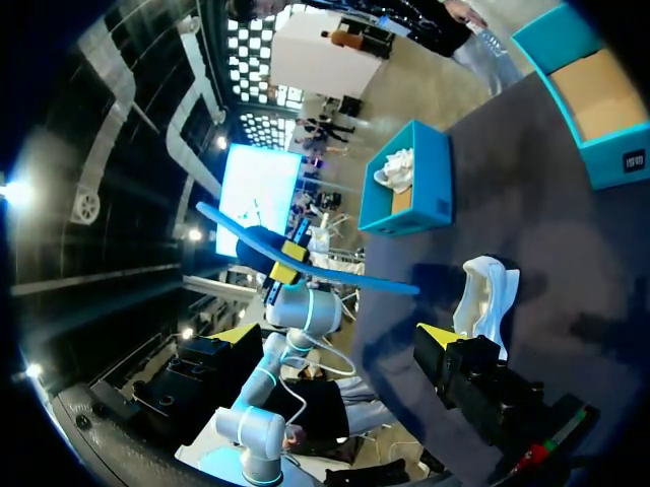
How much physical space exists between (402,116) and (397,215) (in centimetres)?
281.9

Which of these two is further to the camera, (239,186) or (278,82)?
(278,82)

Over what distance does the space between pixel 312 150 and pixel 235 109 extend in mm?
3415

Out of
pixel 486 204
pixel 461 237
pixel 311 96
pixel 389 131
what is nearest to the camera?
pixel 486 204

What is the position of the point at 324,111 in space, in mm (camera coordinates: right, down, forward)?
(-477, -4453, 5835)

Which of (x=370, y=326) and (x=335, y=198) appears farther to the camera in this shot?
(x=335, y=198)

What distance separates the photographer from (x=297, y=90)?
17.190 feet

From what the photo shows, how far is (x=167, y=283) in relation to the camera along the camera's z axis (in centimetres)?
464.8

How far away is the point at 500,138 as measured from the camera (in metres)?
0.360

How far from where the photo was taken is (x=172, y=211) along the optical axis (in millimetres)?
4529

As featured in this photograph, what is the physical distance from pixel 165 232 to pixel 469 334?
6472 mm

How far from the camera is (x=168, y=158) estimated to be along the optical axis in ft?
12.583

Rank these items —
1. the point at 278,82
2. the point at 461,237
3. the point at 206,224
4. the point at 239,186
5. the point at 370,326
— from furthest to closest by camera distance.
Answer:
the point at 206,224
the point at 278,82
the point at 239,186
the point at 370,326
the point at 461,237

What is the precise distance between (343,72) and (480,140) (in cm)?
581.5

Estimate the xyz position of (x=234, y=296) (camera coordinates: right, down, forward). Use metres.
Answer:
(-3.362, 1.511, 6.145)

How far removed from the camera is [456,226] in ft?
1.674

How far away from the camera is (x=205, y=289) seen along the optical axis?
5.824 metres

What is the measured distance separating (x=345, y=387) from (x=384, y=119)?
381.9 centimetres

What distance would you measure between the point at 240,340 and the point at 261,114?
8.084m

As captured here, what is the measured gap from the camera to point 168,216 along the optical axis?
4.411 metres

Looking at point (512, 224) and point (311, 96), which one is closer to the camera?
point (512, 224)

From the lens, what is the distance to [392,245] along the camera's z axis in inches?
33.21

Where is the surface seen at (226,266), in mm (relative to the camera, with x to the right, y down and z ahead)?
(-3732, 559, 6413)
